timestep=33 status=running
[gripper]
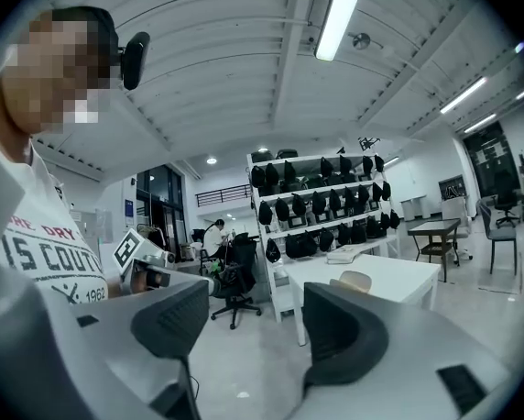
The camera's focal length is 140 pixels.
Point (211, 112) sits 5.6 feet from the camera.
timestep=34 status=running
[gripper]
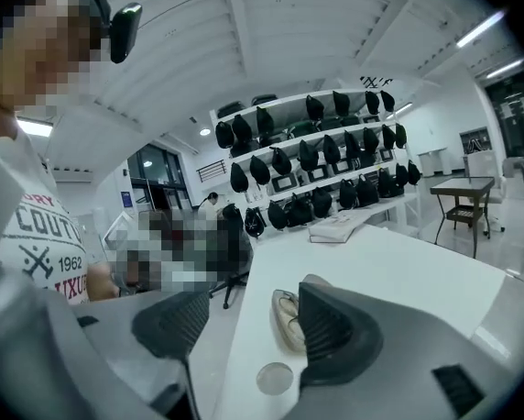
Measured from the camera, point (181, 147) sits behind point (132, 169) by 7.3 feet.
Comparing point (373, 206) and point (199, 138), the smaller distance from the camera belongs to point (373, 206).
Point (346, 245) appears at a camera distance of 1.6 feet.
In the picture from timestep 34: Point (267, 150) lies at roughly 3.7 feet from the camera.
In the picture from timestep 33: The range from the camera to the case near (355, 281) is 1.6 feet.
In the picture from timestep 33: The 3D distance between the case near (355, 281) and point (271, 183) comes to 4.1 feet.
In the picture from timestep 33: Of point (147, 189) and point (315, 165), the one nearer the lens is point (315, 165).
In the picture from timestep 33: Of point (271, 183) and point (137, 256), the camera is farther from point (271, 183).
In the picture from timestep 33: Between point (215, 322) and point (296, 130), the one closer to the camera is point (215, 322).
